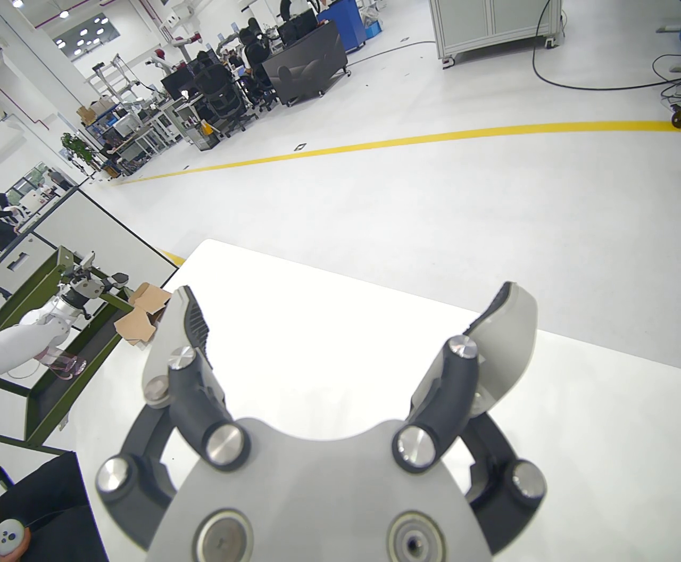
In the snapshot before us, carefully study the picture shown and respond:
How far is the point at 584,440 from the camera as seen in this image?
0.702 ft

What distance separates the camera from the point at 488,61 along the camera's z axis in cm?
218.5

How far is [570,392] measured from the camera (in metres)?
0.241

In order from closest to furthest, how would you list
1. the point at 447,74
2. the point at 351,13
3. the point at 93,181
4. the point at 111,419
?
the point at 111,419 → the point at 447,74 → the point at 351,13 → the point at 93,181

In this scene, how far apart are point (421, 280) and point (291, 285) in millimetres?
754

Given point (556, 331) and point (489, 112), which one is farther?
point (489, 112)

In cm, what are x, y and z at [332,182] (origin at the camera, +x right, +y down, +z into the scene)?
(-1.2, -62.7, 190.2)

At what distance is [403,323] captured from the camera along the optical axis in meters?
0.369

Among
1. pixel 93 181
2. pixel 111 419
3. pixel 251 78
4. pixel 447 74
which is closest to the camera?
pixel 111 419

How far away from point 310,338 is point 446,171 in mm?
1444

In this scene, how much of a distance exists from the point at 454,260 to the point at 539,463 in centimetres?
95.7

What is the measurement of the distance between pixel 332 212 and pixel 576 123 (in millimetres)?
1475

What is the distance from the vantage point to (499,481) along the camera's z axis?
0.061 m

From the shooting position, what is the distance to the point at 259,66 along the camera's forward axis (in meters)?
3.171

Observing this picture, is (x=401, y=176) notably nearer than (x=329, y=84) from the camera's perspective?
Yes

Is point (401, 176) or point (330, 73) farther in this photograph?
point (330, 73)

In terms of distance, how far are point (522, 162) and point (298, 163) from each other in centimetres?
173.6

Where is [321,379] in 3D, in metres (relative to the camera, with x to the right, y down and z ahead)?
(-0.018, 0.167, 0.372)

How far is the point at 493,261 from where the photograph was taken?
3.320 feet

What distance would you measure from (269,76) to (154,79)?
299.7 cm

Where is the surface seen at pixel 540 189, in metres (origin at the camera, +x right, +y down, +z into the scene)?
(0.962, -0.355, 1.122)

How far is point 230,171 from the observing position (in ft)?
9.523

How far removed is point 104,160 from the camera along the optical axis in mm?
4203
